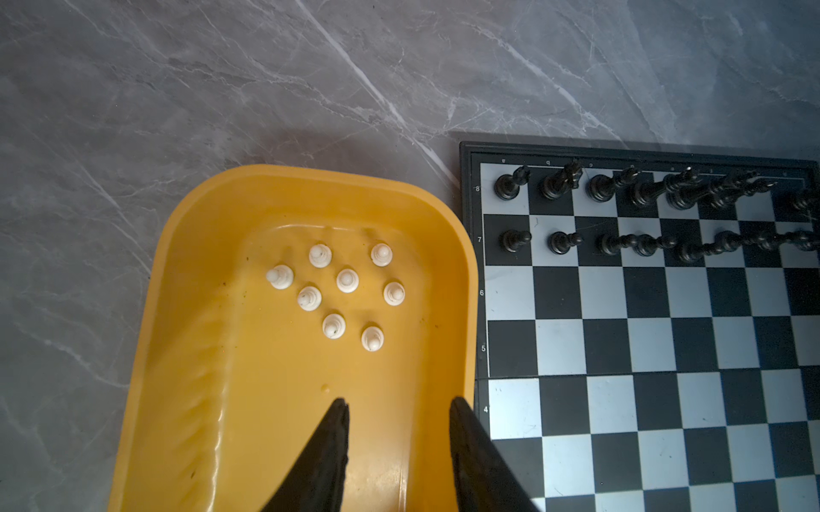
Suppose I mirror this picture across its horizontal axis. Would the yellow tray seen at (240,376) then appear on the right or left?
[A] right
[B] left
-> B
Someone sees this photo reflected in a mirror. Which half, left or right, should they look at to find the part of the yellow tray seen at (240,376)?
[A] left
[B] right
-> B
